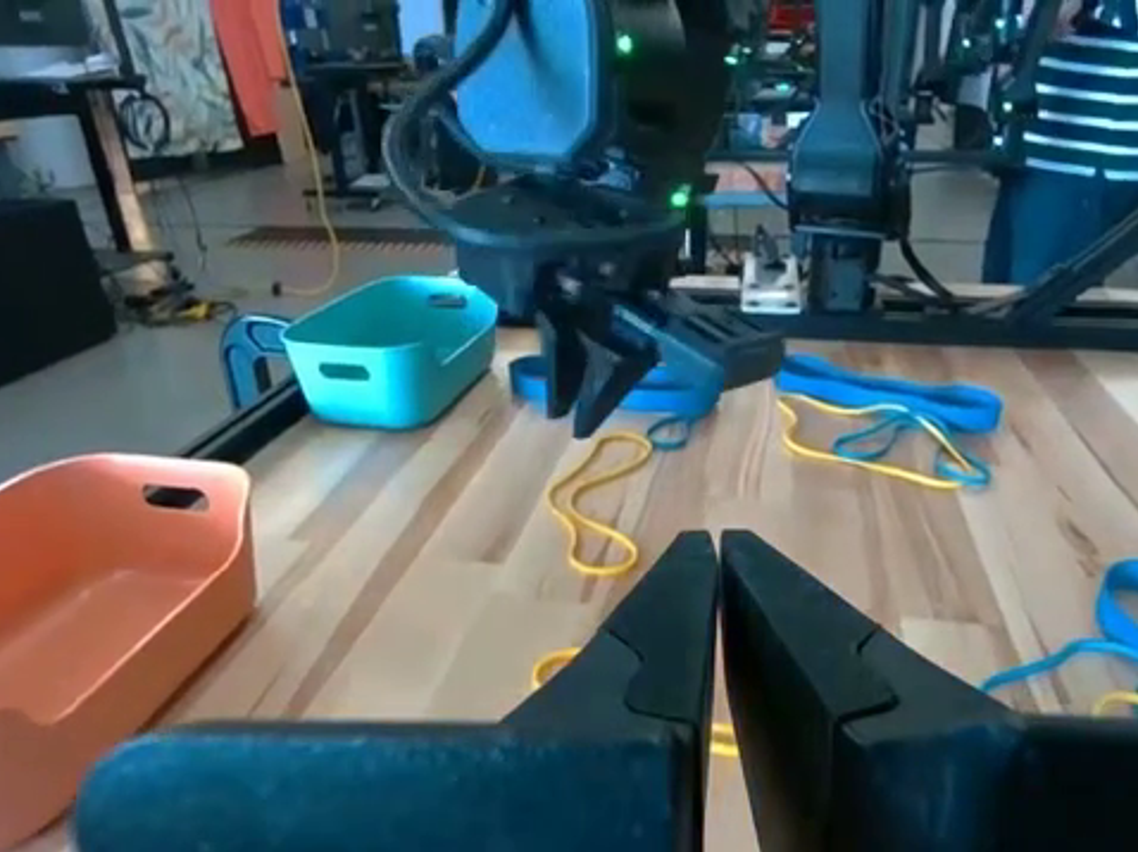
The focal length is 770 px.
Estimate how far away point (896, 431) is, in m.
0.479
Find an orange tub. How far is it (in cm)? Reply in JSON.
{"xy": [72, 591], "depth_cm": 33.2}
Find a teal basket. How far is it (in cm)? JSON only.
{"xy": [391, 355], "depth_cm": 45.4}
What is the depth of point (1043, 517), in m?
0.390
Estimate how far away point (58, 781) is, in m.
0.234
